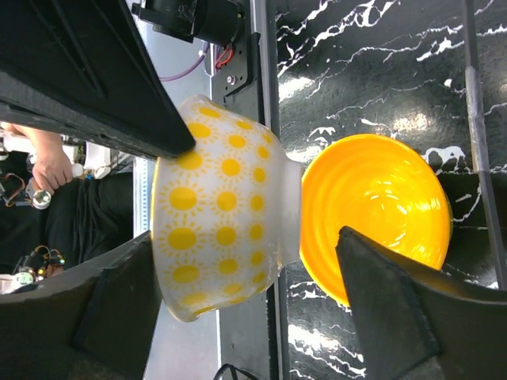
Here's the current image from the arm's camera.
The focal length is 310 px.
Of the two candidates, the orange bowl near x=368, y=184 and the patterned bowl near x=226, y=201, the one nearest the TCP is the patterned bowl.
